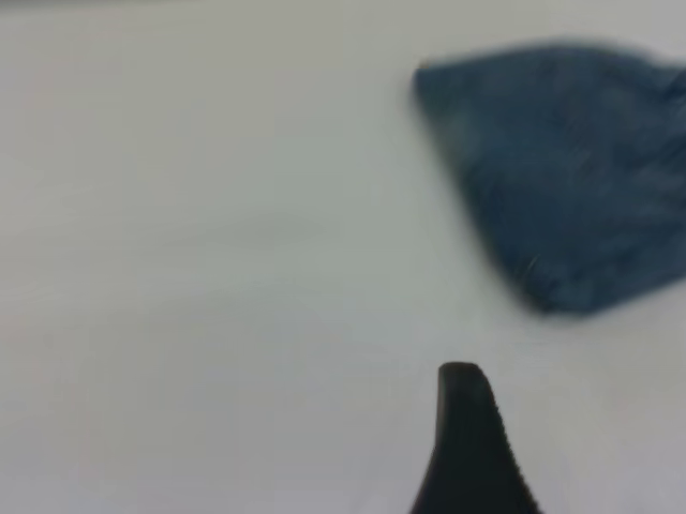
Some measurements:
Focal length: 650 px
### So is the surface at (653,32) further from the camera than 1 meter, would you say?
No.

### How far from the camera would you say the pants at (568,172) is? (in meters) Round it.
~0.55 meters.

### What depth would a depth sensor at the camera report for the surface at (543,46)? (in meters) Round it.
~0.62 meters.

